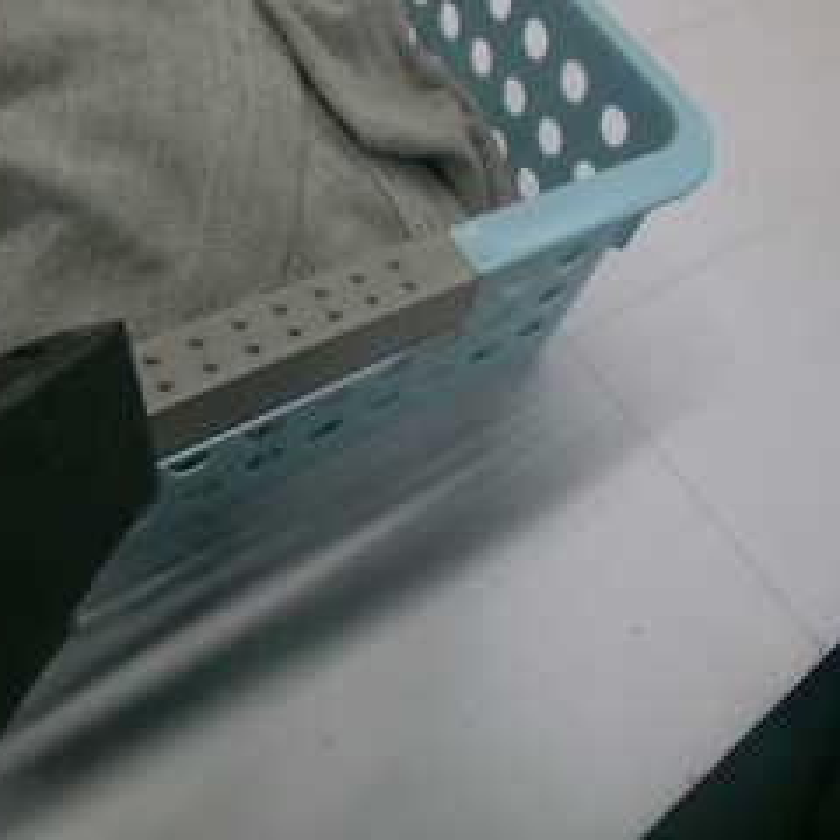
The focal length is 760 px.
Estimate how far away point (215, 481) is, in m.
0.16
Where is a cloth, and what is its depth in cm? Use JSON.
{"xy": [57, 166], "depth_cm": 14.5}
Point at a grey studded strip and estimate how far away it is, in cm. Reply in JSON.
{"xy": [306, 334], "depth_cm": 10.7}
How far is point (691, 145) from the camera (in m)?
0.14
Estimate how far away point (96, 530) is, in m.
0.08
